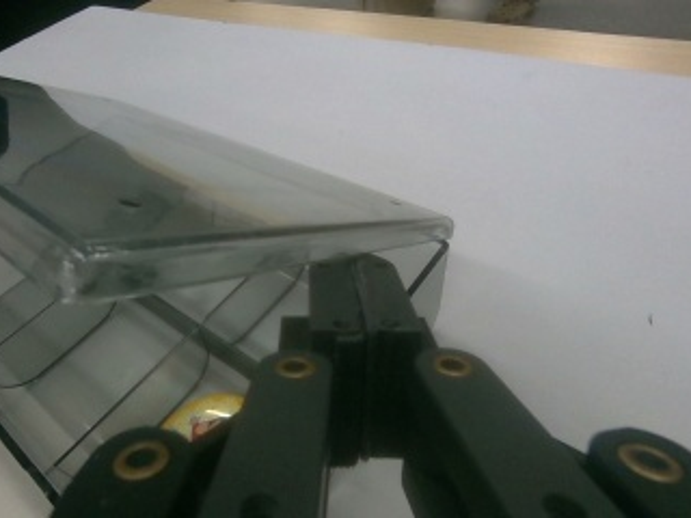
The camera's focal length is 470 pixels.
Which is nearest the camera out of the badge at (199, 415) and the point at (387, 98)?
badge at (199, 415)

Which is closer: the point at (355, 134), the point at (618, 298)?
point at (618, 298)

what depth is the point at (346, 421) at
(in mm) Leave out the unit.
77

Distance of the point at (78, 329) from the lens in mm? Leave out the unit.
193

